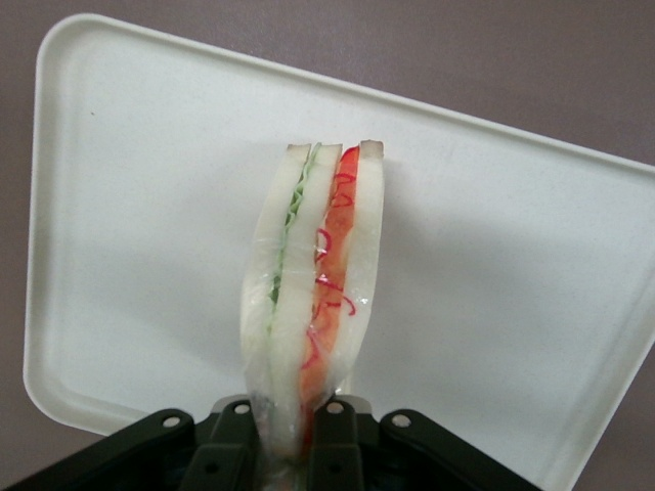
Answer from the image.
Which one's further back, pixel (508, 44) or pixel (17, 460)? pixel (17, 460)
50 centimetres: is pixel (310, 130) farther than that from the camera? no
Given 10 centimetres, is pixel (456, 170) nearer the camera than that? no
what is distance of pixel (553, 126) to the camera 21.7 centimetres
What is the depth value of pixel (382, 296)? 24.9 centimetres
